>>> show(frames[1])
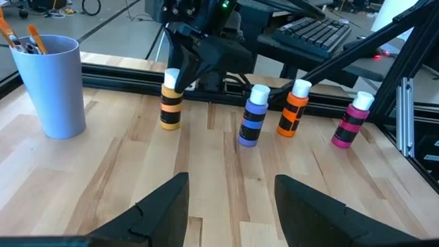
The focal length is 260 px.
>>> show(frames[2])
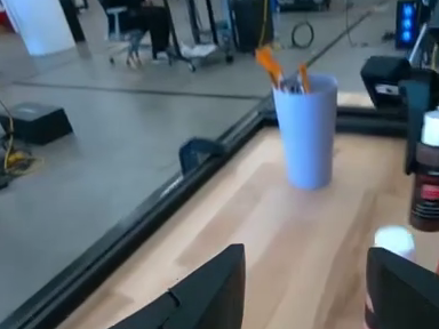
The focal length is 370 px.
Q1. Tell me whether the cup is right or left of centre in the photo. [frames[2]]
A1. right

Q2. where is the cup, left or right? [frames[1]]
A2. left

